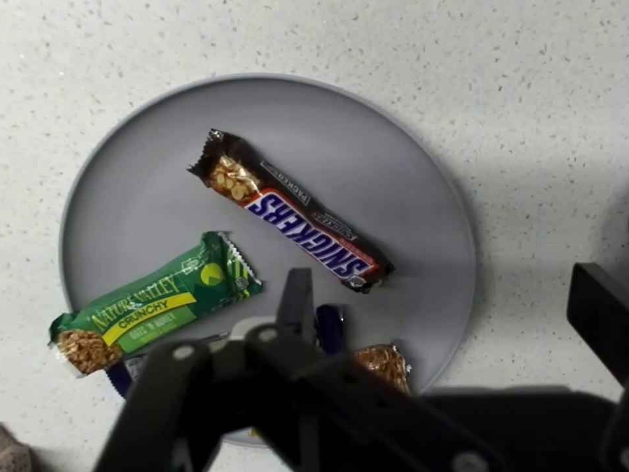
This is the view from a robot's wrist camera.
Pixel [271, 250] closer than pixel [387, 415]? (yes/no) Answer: No
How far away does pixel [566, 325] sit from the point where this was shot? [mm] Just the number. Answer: 329
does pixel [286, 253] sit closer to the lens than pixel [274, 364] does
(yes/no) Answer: No
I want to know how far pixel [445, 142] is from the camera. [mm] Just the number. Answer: 288
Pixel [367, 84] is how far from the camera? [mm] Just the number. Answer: 278
